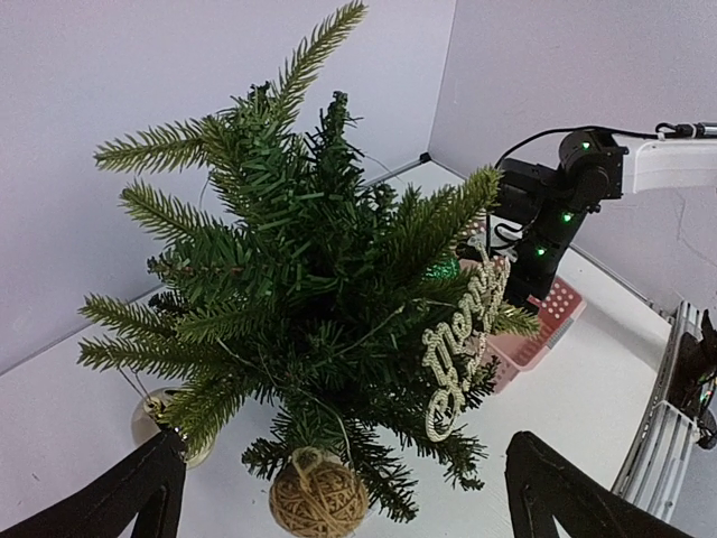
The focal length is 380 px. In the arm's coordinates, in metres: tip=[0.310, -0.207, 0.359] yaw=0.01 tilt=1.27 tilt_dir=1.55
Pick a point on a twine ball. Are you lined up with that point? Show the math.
Twine ball: at (317, 498)
Where the gripper would land if lowered straight down: (330, 520)
Offset right in the picture ≈ -0.007 m
Offset up in the picture ≈ 0.012 m
Picture right, in the arm's axes = (cos(yaw), sin(yaw)) = (cos(0.01), sin(0.01)) = (1.000, 0.010)
Picture up, in the arm's axes = (-sin(yaw), cos(yaw)) = (-0.010, 1.000)
Move = offset right × picture right + offset up × picture up = -0.007 × (1.000, 0.010) + 0.012 × (-0.010, 1.000) = (-0.007, 0.012) m
New position = tip + move = (0.310, -0.207) + (-0.007, 0.012) = (0.303, -0.195) m
Distance to move = √((-0.007)² + 0.012²) = 0.014 m
Lined up (within 0.02 m)? 0.014 < 0.02, so yes
